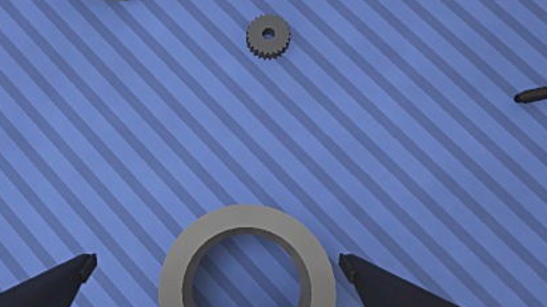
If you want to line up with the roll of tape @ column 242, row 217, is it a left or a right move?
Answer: Right.
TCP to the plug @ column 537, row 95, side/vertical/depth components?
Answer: 9 inches to the right, then 2 inches up, then 5 inches forward.
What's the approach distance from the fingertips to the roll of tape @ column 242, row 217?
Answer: 3 inches.
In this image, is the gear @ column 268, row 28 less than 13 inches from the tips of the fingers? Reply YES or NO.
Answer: YES.
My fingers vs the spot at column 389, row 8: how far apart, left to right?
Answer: 5 inches to the right.
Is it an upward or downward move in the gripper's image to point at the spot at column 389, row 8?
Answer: Up.
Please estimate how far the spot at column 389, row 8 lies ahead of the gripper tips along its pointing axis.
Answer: 7 inches.
